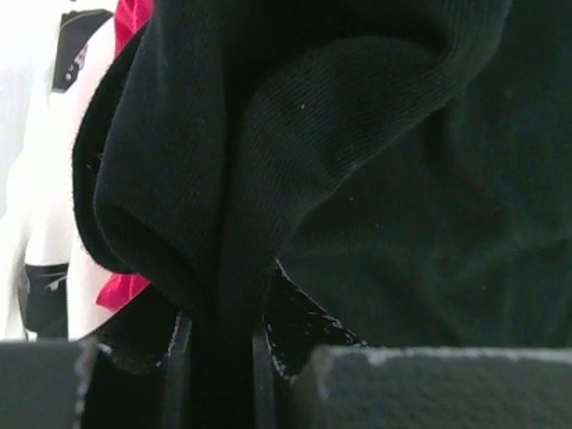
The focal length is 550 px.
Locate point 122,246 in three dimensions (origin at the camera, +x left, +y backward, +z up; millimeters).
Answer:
(28, -90, -5)

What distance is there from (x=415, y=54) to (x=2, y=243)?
8.90 inches

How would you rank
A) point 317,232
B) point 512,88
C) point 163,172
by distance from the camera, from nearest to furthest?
point 163,172 < point 317,232 < point 512,88

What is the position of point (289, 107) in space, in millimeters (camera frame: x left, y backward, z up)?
(0, -91, 18)

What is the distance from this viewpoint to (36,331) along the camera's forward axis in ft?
0.749

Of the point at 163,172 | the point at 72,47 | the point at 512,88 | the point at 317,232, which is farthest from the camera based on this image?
the point at 72,47

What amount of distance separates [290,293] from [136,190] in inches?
1.33

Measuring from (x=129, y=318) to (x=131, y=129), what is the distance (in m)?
0.031

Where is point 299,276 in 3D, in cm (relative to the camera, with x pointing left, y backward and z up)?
(-0.4, -17.8, -2.0)

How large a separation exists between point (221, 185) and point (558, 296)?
7.17 inches

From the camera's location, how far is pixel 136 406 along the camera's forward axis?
4.7 cm

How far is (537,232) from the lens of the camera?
21.3 cm

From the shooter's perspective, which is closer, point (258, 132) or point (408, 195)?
point (258, 132)

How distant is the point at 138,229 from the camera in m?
0.090

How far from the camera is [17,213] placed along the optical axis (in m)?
0.247

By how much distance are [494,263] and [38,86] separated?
8.67 inches

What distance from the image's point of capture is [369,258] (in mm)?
192

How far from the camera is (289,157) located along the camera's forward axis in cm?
9.0

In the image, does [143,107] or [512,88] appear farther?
[512,88]

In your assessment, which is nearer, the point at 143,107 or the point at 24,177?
the point at 143,107

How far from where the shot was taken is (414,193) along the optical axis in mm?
197

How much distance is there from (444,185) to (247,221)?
0.424 ft

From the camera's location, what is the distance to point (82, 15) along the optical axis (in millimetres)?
246
